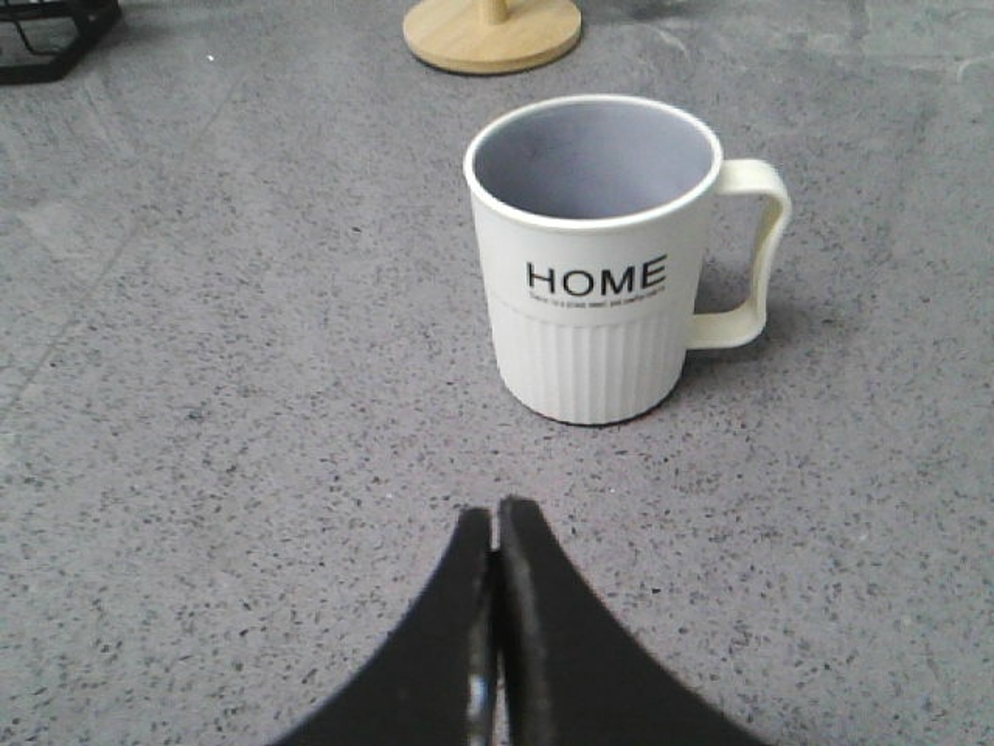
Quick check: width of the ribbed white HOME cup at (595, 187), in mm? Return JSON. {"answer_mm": 104}
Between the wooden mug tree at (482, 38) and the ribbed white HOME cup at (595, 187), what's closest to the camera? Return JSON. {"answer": "ribbed white HOME cup"}
